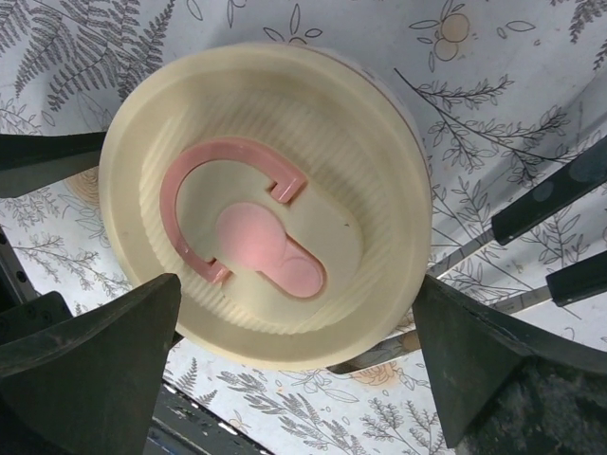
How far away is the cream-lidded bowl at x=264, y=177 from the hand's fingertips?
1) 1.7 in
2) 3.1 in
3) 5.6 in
1
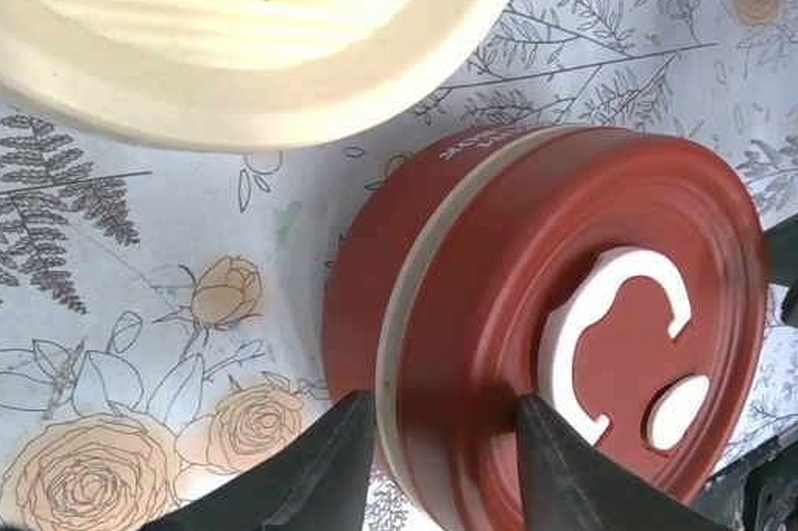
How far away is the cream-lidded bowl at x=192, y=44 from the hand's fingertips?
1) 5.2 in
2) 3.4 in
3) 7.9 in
2
